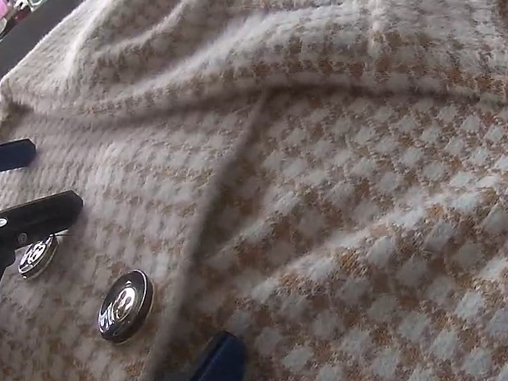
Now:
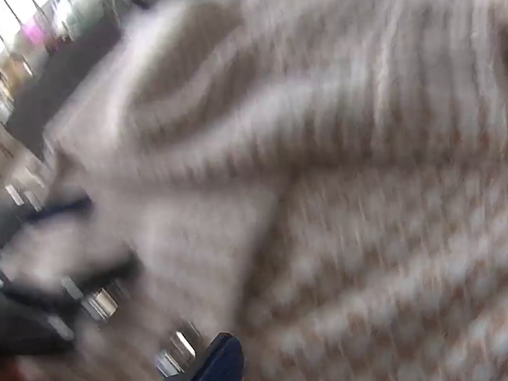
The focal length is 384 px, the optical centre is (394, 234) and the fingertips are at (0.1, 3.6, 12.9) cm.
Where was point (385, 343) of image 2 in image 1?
[382, 288]
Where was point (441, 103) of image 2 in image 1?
[440, 42]
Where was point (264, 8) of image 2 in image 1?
out of view
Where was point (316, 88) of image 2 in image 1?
[303, 23]
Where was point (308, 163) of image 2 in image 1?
[288, 95]
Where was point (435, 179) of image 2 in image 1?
[431, 117]
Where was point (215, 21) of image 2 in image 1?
out of view
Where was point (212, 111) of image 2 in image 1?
[182, 46]
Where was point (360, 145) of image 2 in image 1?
[350, 79]
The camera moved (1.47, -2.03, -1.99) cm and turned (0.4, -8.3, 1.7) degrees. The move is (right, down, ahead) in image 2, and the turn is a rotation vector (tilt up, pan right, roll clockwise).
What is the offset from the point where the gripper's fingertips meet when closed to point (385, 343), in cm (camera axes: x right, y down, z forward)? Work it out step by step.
Match in image 1: (382, 288)
Lens distortion: small
Without the rotation = (382, 288) rotated by (-0.4, 8.3, -1.7) degrees = (439, 291)
Parallax in x = 439 - 385 = 54 px
Pixels from centre = 439 - 394 = 45 px
Depth = (focal length * move right - pixels from centre * move ahead) / parallax = (384 * 1.47 - 45 * (-1.99)) / 54 = (564.48 - (-89.55)) / 54 = 654.03 / 54 = 12.1 cm
Right of the camera ≈ -0.3 cm
Down from the camera ≈ 3.6 cm
From the fingertips = (right, down, depth) - fingertips = (-0.3, 3.6, 12.1) - (0.1, 3.6, 12.9) = (-0.4, 0.0, -0.8) cm
Would the fingertips close on that exact spot? yes
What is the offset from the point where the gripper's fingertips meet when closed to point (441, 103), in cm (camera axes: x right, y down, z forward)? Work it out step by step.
Match in image 1: (440, 42)
Lens distortion: too large to triangulate
Depth by eye ≈ 16.0 cm
Right of the camera ≈ 2.1 cm
Down from the camera ≈ -5.7 cm
From the fingertips = (right, down, depth) - fingertips = (2.1, -5.7, 16.0) - (0.1, 3.6, 12.9) = (2.0, -9.3, 3.1) cm
Would the fingertips close on that exact spot? no
